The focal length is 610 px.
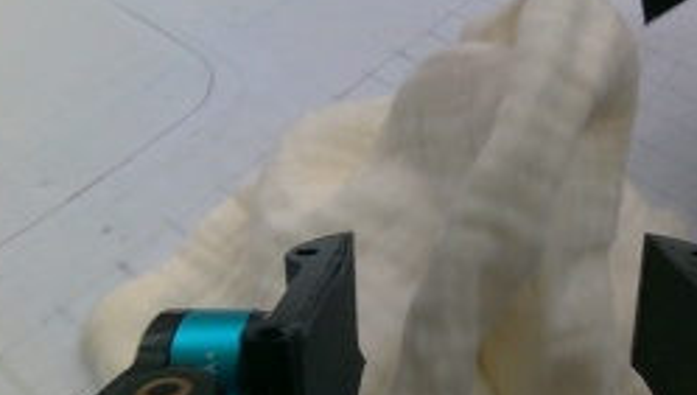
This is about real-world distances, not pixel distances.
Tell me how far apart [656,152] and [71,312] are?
204 millimetres

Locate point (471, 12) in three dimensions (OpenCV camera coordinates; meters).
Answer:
(0.057, -0.084, 0.278)

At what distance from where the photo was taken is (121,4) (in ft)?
0.920

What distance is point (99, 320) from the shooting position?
17.6 cm

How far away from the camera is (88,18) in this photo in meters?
0.273

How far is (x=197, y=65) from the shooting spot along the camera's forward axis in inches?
9.95

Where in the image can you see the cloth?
[505,264]

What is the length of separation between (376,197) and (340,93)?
0.371 ft

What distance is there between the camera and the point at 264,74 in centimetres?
25.0

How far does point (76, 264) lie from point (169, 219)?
0.095 ft

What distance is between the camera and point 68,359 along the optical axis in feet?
0.563

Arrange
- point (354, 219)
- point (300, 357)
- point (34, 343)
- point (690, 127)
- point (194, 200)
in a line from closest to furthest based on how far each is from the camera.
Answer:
point (300, 357)
point (354, 219)
point (34, 343)
point (194, 200)
point (690, 127)

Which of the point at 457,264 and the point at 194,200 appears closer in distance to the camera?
the point at 457,264

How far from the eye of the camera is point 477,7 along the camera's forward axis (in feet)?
0.924

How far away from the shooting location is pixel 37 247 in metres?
0.197

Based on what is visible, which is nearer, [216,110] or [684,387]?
[684,387]

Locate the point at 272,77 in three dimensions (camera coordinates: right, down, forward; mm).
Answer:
(-28, -46, 249)
